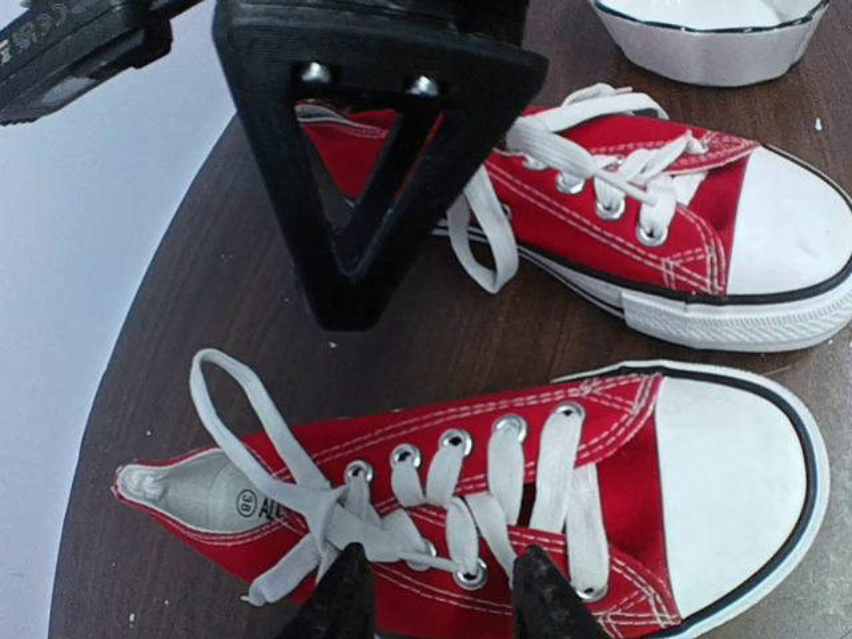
Prompt: If I poke the bowl seen at x=711, y=43 on its right side, will it slide toward the centre of the photo?
Response: yes

Prompt: If you push the shoe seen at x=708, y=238 sideways from its left side, as seen from the camera, does it move toward the gripper or away from the gripper?
Response: away from the gripper

Prompt: A hand reaching in from which edge of the photo is more likely to knock the bowl seen at x=711, y=43, left or right?
Response: right

Prompt: Which way must the camera pan, right or left, for the shoe to leave the frame without ever passing the middle?
Response: left

